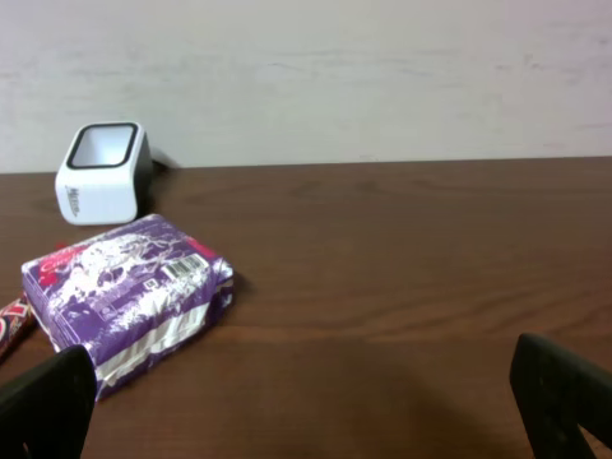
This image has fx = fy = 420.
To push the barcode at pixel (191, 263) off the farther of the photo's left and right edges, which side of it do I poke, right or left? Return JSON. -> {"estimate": "left"}
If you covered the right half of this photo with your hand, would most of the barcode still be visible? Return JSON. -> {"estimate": "yes"}
